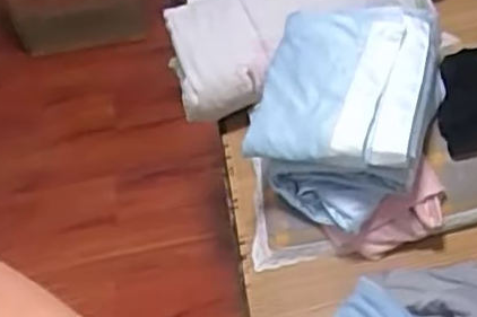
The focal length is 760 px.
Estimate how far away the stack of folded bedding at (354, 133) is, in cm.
105.1
